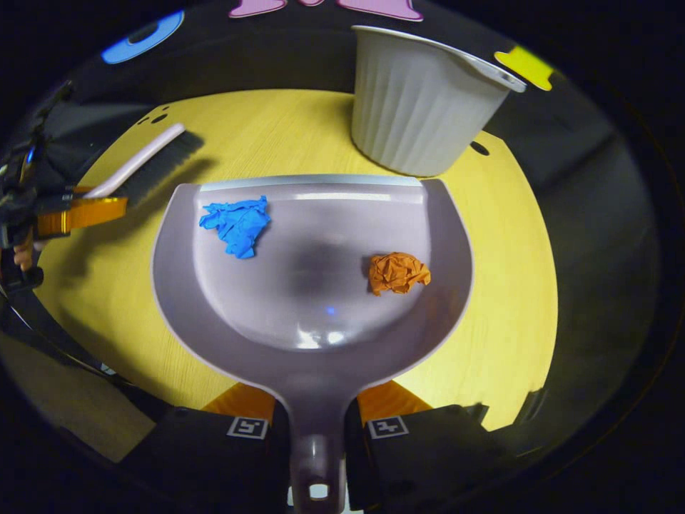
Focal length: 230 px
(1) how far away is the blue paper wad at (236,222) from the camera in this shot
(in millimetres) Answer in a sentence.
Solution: The depth of the blue paper wad at (236,222) is 158 mm.
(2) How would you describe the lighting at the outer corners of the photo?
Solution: Very dark
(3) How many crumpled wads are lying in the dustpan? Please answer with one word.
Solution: Two
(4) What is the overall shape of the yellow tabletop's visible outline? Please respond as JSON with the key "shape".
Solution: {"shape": "round"}
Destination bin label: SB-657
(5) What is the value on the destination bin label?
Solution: The destination bin label is SB-657.
